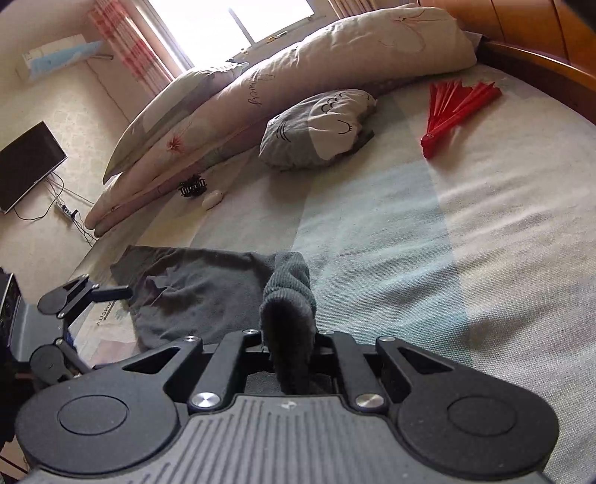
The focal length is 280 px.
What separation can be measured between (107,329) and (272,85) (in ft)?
2.25

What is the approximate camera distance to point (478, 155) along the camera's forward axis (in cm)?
26.7

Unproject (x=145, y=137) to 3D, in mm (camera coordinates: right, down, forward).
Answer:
(-556, -459, 899)

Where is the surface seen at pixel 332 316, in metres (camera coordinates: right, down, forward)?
(0.036, 0.050, 0.230)

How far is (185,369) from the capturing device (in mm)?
74

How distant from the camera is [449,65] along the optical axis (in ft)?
1.49

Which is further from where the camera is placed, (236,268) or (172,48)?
(172,48)

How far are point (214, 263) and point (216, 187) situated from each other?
0.36m

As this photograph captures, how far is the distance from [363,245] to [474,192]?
0.438ft

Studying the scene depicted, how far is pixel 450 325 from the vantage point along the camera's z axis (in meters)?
0.17

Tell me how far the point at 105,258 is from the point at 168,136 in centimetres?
49.9

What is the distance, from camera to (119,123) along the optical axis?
85.12 inches

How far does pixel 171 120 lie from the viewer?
0.84m

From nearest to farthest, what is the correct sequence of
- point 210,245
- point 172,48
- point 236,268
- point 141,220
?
point 236,268
point 210,245
point 141,220
point 172,48

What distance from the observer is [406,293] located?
206mm

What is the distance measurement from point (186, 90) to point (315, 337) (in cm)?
94.7

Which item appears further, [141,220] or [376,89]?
[141,220]

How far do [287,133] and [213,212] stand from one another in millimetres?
224

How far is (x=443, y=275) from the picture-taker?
19.7 centimetres

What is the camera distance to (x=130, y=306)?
0.46 metres

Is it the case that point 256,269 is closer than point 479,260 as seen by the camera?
No

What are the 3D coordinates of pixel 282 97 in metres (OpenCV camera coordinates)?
(-0.017, -0.407, 0.629)

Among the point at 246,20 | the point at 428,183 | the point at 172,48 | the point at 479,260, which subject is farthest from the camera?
the point at 172,48
